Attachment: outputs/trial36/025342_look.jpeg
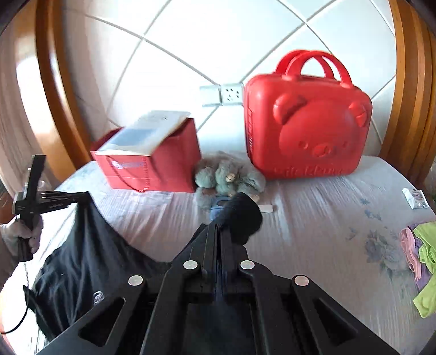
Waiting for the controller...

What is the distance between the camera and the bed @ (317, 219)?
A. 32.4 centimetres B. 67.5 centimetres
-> A
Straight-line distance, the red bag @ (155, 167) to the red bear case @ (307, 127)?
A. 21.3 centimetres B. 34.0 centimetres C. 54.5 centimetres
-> B
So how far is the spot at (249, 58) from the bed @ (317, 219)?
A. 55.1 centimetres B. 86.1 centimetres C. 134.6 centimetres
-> A
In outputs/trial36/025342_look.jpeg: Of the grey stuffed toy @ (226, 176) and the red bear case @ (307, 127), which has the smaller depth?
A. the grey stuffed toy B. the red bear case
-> B
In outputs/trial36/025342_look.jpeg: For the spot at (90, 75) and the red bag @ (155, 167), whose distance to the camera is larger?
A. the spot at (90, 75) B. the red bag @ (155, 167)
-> A
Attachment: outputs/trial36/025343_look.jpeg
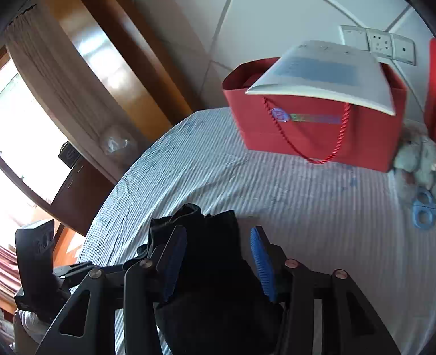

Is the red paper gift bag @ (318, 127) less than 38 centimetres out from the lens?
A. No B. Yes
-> B
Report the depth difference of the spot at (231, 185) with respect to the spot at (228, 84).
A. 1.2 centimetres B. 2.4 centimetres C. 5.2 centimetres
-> C
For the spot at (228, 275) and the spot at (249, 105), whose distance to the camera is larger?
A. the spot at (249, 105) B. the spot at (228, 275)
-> A
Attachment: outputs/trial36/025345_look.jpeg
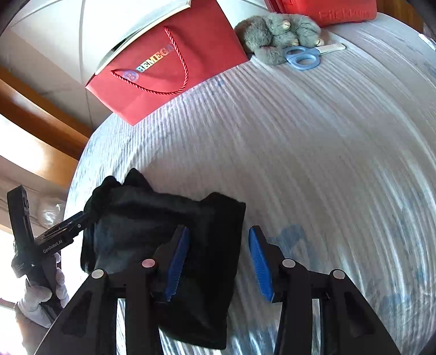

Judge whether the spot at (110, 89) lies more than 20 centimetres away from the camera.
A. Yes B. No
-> A
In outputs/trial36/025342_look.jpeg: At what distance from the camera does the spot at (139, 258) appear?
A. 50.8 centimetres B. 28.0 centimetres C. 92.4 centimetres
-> B
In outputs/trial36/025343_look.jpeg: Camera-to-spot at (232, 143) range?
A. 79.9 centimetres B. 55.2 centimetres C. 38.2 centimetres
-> C
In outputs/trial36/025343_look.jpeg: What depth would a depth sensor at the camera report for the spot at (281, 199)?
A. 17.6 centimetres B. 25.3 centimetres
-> B
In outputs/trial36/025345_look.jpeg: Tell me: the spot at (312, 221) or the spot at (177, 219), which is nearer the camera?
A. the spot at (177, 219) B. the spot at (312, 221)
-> B
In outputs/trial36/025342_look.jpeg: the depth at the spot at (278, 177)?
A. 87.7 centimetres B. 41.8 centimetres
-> B
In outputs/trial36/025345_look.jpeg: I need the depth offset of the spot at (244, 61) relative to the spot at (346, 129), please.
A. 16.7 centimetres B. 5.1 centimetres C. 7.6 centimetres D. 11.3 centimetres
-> D
